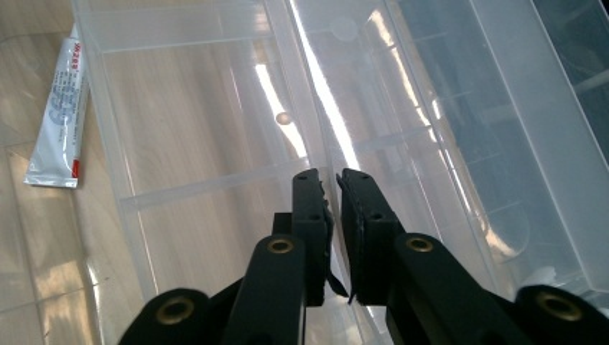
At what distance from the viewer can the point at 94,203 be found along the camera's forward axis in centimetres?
24.6

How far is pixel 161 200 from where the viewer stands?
0.261m

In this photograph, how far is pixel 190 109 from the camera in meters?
0.284

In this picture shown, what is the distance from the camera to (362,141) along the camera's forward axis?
32.0 centimetres

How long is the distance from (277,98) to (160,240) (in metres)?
0.167

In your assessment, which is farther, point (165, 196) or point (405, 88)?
point (405, 88)

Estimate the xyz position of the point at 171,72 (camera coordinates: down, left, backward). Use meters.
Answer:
(-0.092, 0.122, -0.286)

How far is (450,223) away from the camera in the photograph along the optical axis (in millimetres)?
328

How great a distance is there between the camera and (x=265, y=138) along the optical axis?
0.297 m

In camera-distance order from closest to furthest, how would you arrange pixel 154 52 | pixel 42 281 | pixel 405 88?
1. pixel 42 281
2. pixel 154 52
3. pixel 405 88

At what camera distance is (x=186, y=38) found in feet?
0.969

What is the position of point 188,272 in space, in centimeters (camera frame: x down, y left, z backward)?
(8.1, 9.3, -25.2)

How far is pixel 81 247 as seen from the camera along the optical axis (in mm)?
237

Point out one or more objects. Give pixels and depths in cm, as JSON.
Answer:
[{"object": "tube", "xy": [58, 108], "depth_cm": 24.0}]

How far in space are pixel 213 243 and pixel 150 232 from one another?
0.167 ft

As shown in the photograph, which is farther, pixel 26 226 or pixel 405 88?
pixel 405 88

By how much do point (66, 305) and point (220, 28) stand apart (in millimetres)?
269
